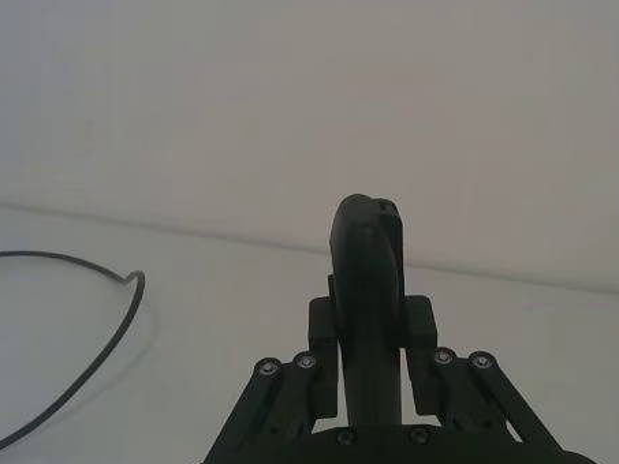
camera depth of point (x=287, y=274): 0.461 meters
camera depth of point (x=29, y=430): 0.310 meters
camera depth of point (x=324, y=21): 0.428 meters
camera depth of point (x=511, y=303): 0.408 meters
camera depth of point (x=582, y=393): 0.317 meters
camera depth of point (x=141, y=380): 0.344 meters
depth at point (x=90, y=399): 0.332 meters
